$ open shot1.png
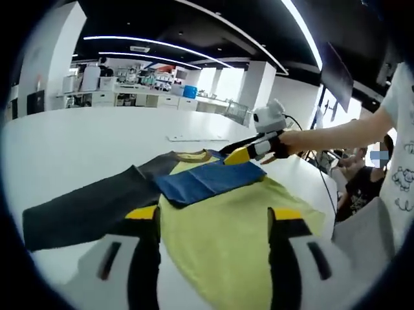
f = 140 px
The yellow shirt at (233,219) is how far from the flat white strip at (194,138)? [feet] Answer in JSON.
{"estimate_ft": 1.3}
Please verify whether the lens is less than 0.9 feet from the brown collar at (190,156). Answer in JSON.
{"estimate": false}
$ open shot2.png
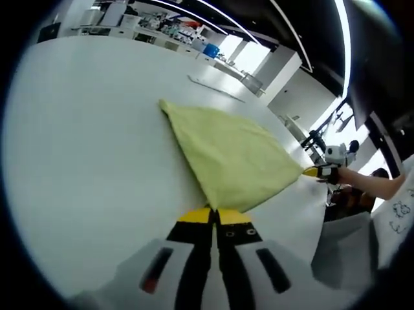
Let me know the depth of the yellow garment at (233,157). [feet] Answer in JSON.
{"estimate_ft": 0.7}
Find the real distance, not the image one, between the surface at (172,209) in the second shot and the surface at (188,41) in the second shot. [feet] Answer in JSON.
{"estimate_ft": 21.6}
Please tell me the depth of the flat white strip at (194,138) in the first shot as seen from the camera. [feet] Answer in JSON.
{"estimate_ft": 1.8}
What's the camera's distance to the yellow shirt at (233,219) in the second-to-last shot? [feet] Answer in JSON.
{"estimate_ft": 0.7}
